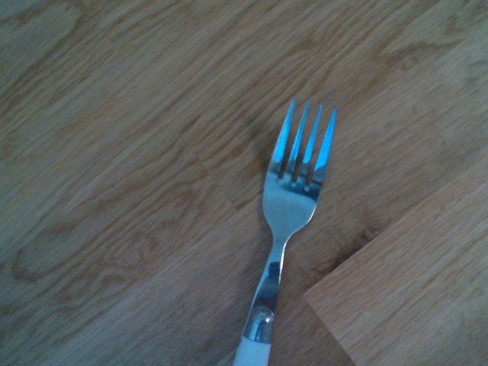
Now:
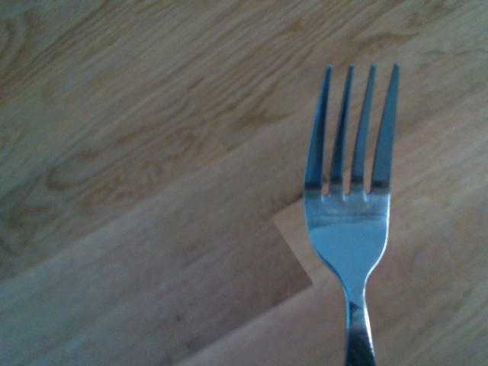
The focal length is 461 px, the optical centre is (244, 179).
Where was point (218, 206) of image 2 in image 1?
[231, 282]
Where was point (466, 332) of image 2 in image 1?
out of view
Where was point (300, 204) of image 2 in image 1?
[338, 274]
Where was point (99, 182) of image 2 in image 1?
[78, 264]
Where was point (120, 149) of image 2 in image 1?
[101, 220]
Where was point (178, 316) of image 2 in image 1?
out of view
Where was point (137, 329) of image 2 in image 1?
out of view
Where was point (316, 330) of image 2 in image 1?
out of view
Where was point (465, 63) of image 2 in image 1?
out of view
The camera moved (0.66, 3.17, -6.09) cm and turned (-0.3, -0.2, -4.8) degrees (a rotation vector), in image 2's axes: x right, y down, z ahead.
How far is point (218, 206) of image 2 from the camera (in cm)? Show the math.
In image 1: (231, 282)
Lens distortion: small
Without the rotation = (231, 282) rotated by (0.3, 0.2, 4.8) degrees = (224, 278)
Disparity in y = 278 - 206 = 72 px
Pixels from centre = 278 - 179 = 99 px
Depth = (focal length * move down - pixels from centre * move ahead) / disparity = (461 * 3.17 - 99 * (-6.09)) / 72 = (1461.37 - (-602.91)) / 72 = 2064.28 / 72 = 28.7 cm
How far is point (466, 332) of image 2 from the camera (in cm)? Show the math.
In image 1: out of view, so can't triangulate
Depth ≈ 27.6 cm
